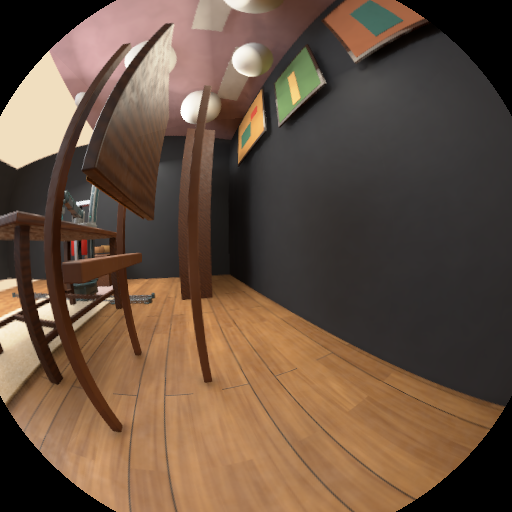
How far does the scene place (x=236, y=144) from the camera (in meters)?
3.109

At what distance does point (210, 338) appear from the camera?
1084 mm

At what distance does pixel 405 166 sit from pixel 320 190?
2.152 feet

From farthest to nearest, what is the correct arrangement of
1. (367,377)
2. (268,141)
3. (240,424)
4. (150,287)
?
(150,287), (268,141), (367,377), (240,424)

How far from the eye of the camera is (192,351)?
35.60 inches

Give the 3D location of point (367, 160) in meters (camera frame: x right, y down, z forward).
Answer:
(0.626, -0.536, 0.747)

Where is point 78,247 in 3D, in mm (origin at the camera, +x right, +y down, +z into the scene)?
(-2293, -110, 1440)

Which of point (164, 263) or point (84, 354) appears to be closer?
point (84, 354)

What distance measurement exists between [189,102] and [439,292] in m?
3.433

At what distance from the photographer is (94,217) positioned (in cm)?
150.4

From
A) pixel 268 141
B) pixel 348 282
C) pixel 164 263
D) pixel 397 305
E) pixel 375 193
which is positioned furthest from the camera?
pixel 164 263

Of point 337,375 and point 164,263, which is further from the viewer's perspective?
point 164,263

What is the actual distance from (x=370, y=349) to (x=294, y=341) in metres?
0.493

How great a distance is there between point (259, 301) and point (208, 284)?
0.638m

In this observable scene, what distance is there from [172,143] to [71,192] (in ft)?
8.896

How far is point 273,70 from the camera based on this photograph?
1.481 metres

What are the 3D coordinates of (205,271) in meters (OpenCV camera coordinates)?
(-0.595, 0.183, 2.008)

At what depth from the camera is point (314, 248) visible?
1.260 m

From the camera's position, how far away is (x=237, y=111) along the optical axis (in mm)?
2503

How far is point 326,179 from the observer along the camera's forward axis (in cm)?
107.9

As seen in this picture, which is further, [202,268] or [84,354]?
[202,268]

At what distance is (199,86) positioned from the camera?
1.733m

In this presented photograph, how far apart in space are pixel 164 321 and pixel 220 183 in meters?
3.161
